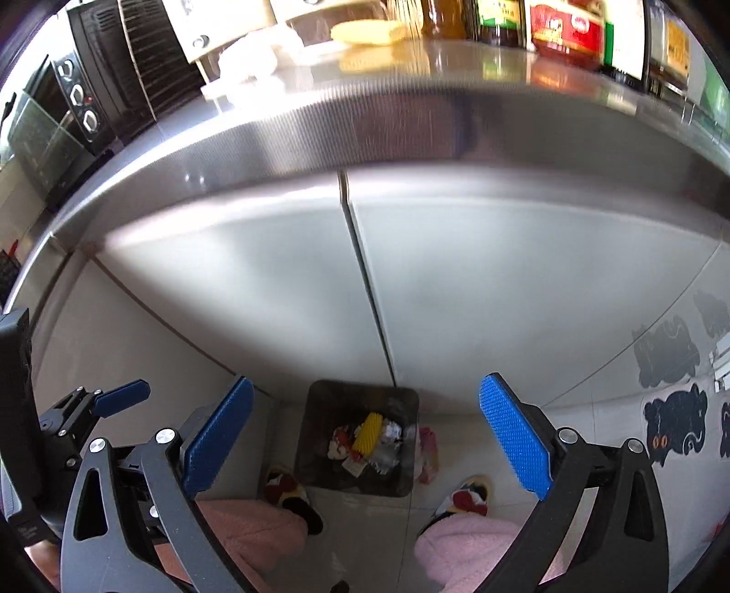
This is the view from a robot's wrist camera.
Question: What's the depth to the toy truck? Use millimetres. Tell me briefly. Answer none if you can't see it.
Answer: none

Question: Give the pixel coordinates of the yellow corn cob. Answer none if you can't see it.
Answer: 368,431

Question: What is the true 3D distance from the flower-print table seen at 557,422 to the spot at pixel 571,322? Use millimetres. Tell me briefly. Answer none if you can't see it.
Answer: none

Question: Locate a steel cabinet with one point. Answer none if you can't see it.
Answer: 274,274

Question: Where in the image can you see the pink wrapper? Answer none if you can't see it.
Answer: 428,449

